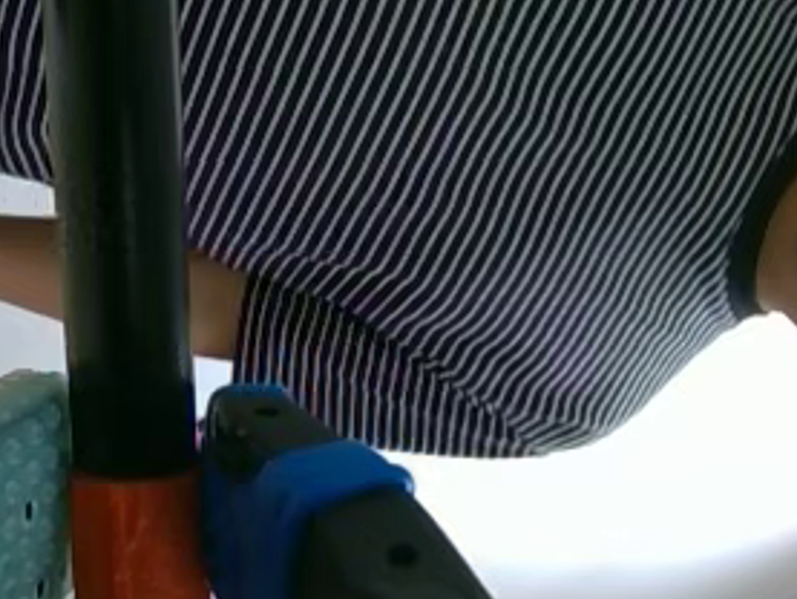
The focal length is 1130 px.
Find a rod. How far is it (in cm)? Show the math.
Location: (119, 133)
Opposite edges: (71, 394), (191, 388)
Span in the image = sqrt((191 - 71)^2 + (394 - 388)^2) = 120 px
Real span ≈ 1.2 cm
Distance = focal length * real span / span in the image = 1130 * 1.2 / 120 = 11.3 cm
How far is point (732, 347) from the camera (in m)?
1.576
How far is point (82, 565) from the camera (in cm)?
11.7
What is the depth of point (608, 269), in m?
0.645
